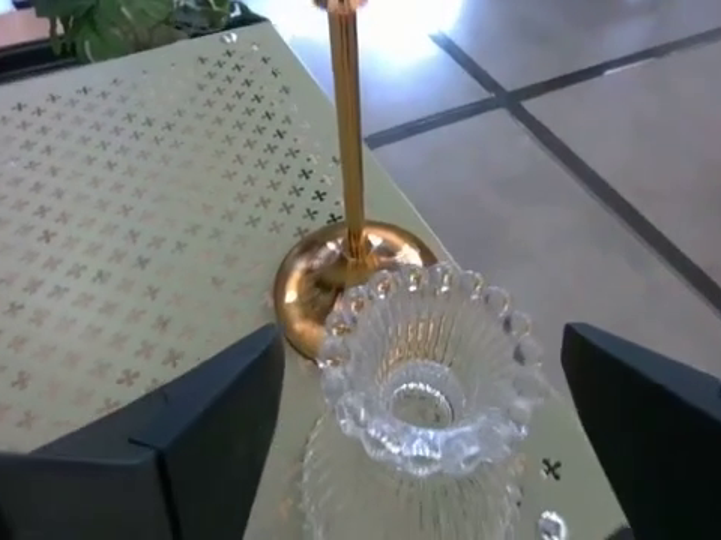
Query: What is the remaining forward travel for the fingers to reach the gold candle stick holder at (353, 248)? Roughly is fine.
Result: Approx. 6 centimetres.
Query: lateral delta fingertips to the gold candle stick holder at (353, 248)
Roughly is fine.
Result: Best guess: 2 centimetres left.
